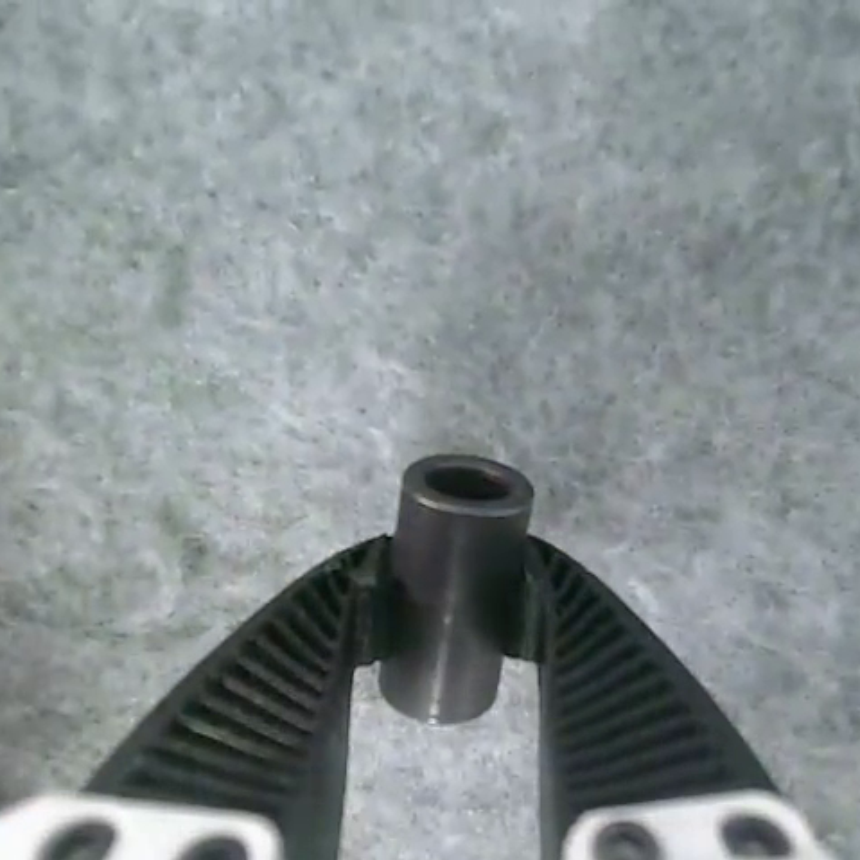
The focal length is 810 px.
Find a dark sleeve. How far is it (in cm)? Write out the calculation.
Pixel: (456, 602)
Edges: (443, 721), (468, 455)
Size in the image = sqrt((468 - 443)^2 + (721 - 455)^2) = 267 px
Actual size ≈ 4.0 cm
Distance from the camera = focal length * actual size / size in the image = 810 * 4.0 / 267 = 12.1 cm
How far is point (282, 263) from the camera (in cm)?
14.0
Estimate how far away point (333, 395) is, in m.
0.143
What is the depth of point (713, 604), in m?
0.145
